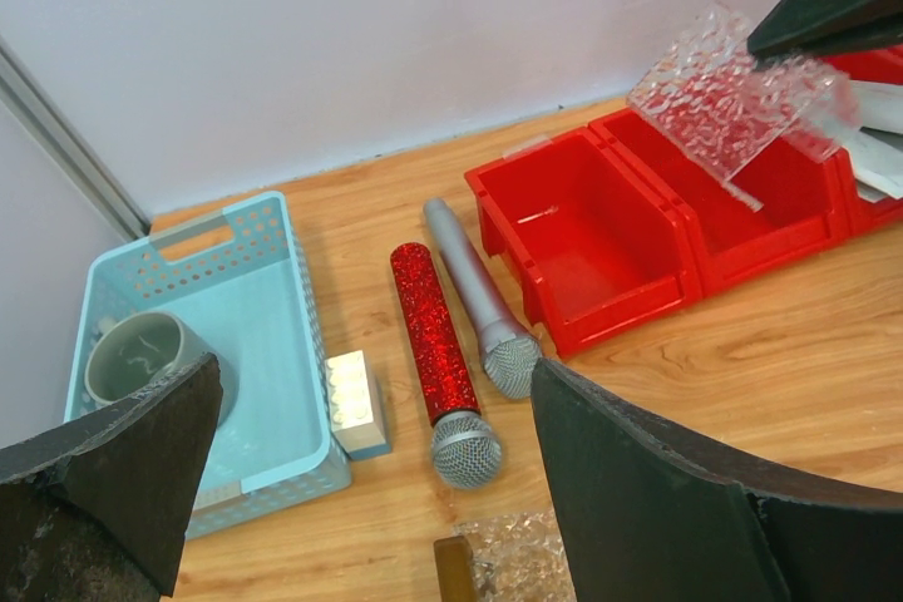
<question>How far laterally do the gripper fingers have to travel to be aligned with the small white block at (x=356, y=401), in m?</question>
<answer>0.017 m left.</answer>
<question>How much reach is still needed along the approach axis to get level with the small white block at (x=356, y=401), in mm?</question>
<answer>116 mm.</answer>
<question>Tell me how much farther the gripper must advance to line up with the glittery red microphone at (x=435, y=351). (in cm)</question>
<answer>16.3 cm.</answer>
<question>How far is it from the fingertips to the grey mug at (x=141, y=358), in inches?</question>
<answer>15.5 in.</answer>
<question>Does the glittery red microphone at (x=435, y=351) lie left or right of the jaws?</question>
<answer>Right.</answer>
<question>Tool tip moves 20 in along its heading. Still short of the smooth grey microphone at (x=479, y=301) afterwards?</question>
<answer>No.</answer>
